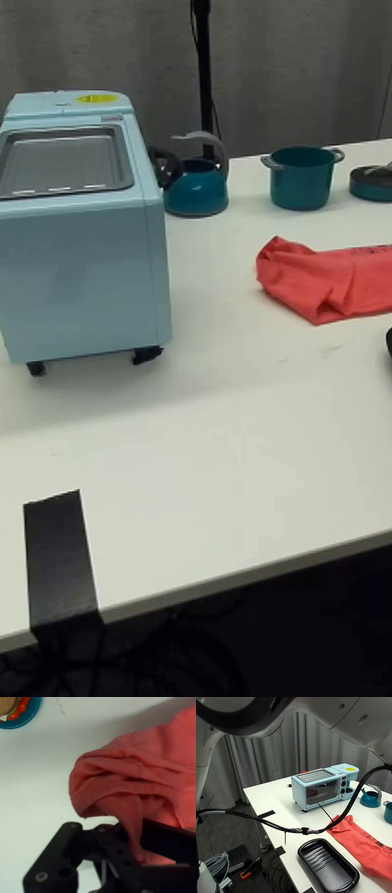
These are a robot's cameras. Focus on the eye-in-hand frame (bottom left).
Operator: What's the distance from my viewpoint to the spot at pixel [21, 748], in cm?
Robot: Somewhere near 28.6 cm.
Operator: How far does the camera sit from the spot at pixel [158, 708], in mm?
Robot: 263 mm from the camera.
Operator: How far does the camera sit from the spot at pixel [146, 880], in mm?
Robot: Approximately 77 mm.
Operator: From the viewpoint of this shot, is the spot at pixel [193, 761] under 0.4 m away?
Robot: yep
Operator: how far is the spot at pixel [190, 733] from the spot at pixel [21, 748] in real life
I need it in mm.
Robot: ~219 mm
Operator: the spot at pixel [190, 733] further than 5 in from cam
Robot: yep
